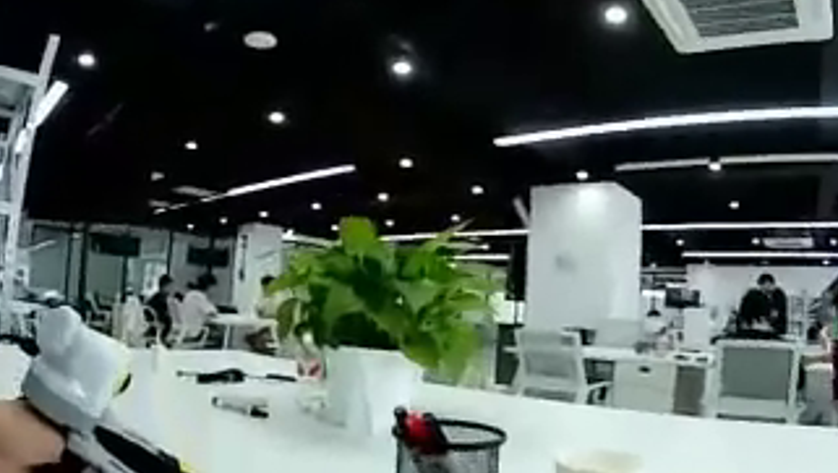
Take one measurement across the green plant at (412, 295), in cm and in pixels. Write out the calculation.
Actual size ~ 32.6 cm
Opposite edges: (287, 268), (483, 311)
Apparent size = sqrt((483 - 287)**2 + (311 - 268)**2) = 201 px
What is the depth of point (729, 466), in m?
0.64
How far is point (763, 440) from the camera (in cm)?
78.9
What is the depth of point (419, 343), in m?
0.82
